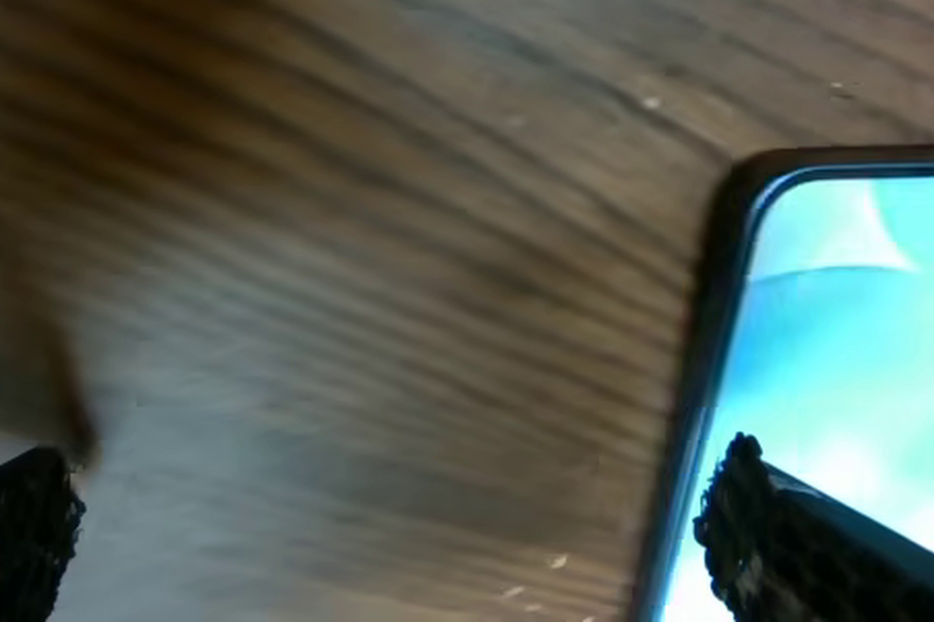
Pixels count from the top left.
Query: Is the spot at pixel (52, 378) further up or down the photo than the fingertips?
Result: up
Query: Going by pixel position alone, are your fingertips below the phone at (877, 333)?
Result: yes
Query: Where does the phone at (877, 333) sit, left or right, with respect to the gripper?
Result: right
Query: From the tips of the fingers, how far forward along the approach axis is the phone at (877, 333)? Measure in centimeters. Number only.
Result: 2.0
